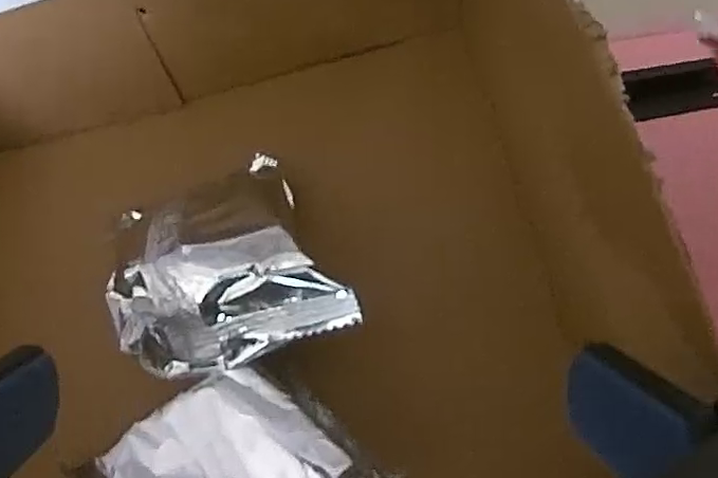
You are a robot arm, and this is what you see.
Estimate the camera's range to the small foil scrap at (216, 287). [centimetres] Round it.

21 centimetres

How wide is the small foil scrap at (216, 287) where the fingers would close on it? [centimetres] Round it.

6 centimetres

